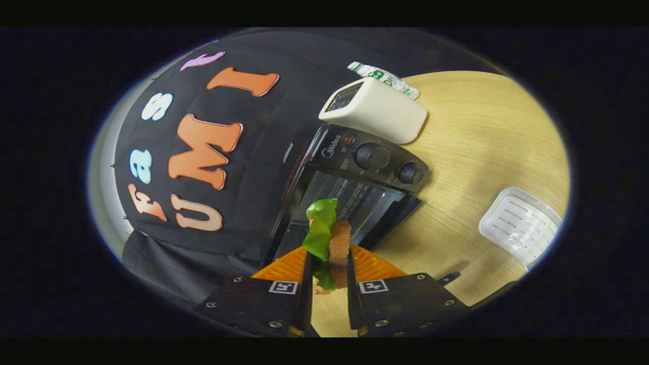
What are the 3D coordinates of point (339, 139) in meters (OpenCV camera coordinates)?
(0.011, -0.063, 0.175)

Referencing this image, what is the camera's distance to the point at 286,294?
63 mm

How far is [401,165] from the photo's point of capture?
0.211 metres

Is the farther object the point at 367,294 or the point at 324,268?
the point at 324,268

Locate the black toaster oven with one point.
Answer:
[373,168]

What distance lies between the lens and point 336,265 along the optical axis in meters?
0.117

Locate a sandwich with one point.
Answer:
(328, 241)

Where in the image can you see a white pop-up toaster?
[377,109]

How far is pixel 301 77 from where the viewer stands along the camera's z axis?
1.672 ft

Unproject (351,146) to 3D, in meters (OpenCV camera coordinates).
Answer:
(0.026, -0.055, 0.182)

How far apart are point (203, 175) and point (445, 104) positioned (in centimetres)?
88.4

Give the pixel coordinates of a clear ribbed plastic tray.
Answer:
[521, 223]

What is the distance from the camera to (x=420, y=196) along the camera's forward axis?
23.4 cm

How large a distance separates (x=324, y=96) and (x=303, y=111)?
11.6 cm

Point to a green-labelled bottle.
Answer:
(388, 80)

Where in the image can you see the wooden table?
(482, 142)

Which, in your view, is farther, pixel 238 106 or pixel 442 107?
pixel 238 106

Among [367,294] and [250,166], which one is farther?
[250,166]

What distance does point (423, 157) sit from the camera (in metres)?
0.244

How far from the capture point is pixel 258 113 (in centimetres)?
54.9

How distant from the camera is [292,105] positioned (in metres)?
0.566

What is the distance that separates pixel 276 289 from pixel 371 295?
1.85 inches

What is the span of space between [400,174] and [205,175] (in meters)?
0.765
